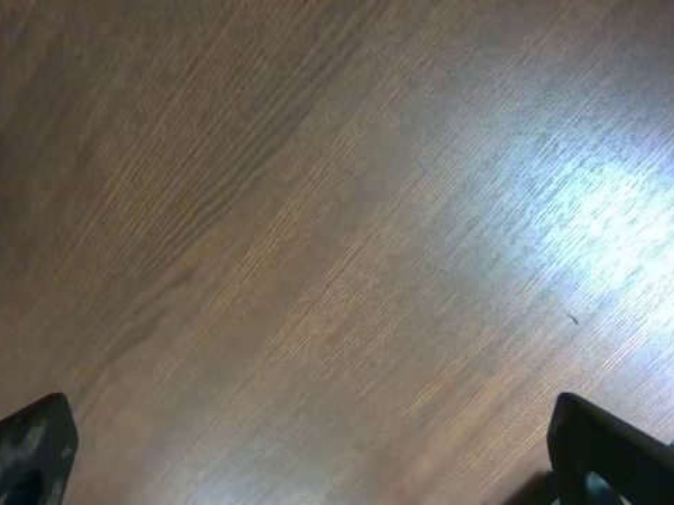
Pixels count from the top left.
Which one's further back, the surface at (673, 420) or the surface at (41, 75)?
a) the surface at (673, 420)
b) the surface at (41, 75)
a
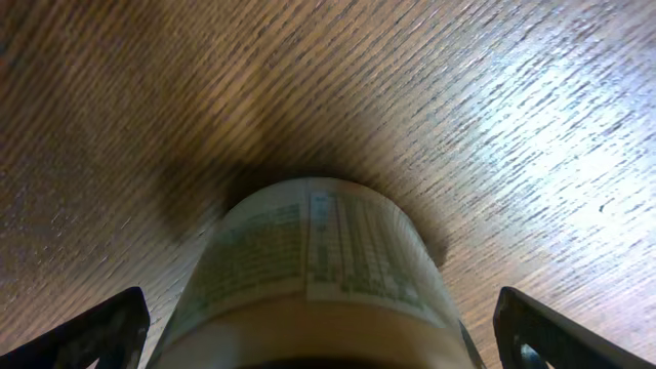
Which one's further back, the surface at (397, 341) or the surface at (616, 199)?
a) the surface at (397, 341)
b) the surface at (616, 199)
b
